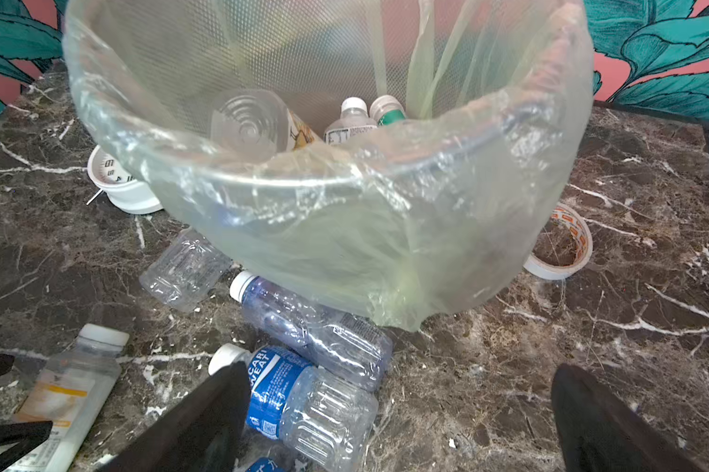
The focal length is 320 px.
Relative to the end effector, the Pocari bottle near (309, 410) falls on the left.
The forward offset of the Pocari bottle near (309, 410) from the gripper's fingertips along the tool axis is 4.1 inches.
